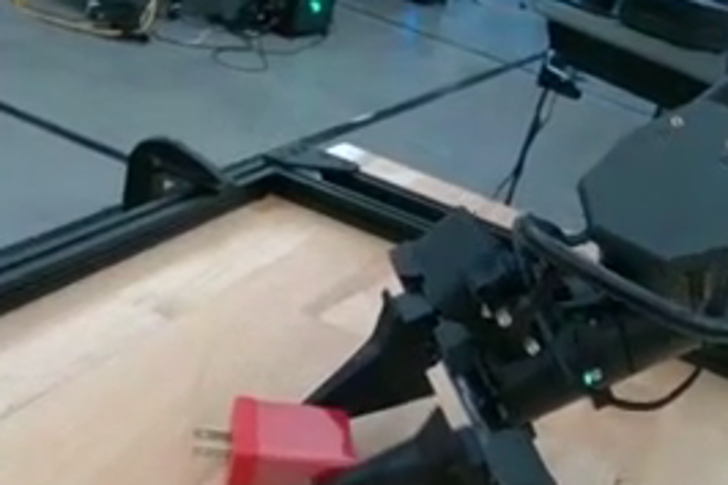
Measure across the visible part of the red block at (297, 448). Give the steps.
Actual size ≈ 7.5 cm
Edges: (203, 448), (354, 448)
Size in pixels = 354 − 203 = 151 px
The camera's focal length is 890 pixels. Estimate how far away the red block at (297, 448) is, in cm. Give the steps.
Depth = focal length × actual size / size in pixels = 890 × 7.5 / 151 = 44.2 cm
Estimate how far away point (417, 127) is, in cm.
365.1
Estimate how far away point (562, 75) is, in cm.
117.2
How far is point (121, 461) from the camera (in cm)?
40.0
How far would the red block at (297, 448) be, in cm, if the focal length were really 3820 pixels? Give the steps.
Depth = focal length × actual size / size in pixels = 3820 × 7.5 / 151 = 189.7 cm
